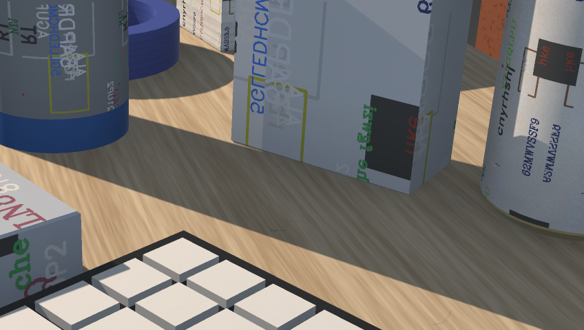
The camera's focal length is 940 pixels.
Query: Tell me the distance between the camera and the point at (11, 210).
A: 58.0 cm
B: 27.4 cm
Result: B
Query: camera to the point at (194, 299) distance pls
A: 7.3 cm
B: 13.7 cm
C: 48.8 cm
D: 25.9 cm
Result: D
Query: Could you check if the point at (107, 47) is closer to the camera than 20 cm?
A: Yes
B: No
Result: B
Query: Of the two, the point at (256, 310) and the point at (194, 241), which one is farther back?
A: the point at (256, 310)
B: the point at (194, 241)
Result: B
Query: Compute the norm of the vector from the point at (210, 265) to the point at (11, 210).
A: 6.0 cm
B: 0.9 cm
C: 1.6 cm
D: 3.1 cm
Result: A
Query: Quick check: how far is the point at (194, 241) from the point at (77, 292)?
A: 2.3 cm
B: 4.8 cm
C: 3.3 cm
D: 1.6 cm
Result: B
Query: Please report the distance between the lens and the point at (77, 292).
A: 15.6 cm
B: 25.9 cm
Result: B
